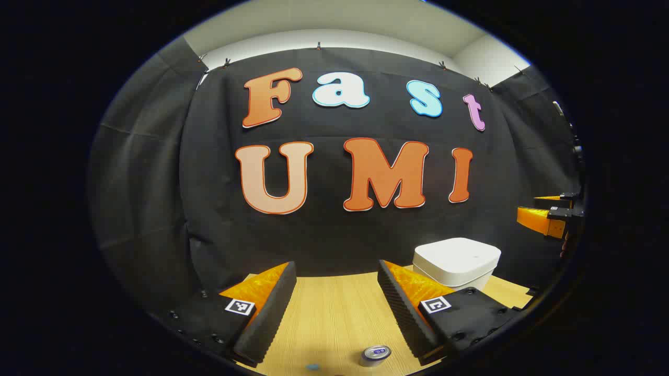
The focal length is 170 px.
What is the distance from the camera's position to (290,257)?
1.985 ft

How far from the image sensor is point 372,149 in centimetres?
58.2

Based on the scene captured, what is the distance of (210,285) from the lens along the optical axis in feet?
1.504

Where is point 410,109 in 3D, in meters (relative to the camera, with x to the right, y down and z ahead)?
(0.315, -0.388, 0.567)

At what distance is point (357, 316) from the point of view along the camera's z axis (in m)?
0.381

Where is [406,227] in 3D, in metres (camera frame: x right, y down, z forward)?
(0.296, 0.167, 0.628)

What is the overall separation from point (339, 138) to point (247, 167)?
36.5cm

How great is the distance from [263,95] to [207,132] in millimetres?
291

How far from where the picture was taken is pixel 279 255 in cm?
60.0

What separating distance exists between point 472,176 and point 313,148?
0.722 metres

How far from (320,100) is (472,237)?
3.344ft

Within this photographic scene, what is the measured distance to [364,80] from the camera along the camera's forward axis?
0.546 meters

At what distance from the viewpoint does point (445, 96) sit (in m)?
0.551

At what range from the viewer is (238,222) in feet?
1.896
